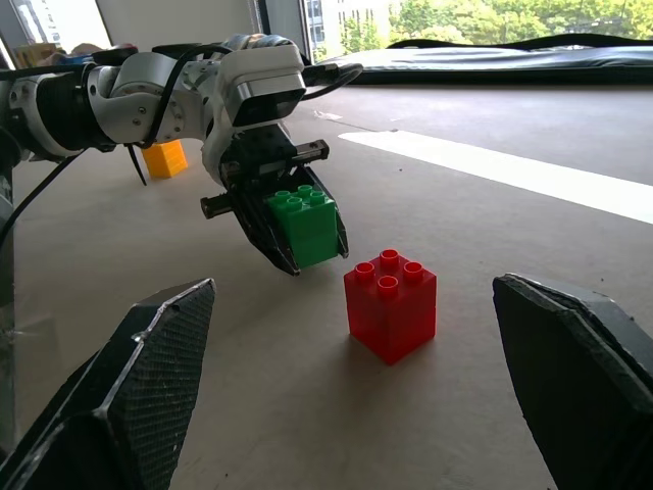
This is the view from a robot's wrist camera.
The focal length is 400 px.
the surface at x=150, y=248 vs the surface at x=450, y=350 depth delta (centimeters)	12.5
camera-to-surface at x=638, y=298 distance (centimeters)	19.5
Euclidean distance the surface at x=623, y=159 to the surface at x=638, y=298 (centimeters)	19.1
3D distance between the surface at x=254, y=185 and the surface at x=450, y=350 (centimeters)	15.8
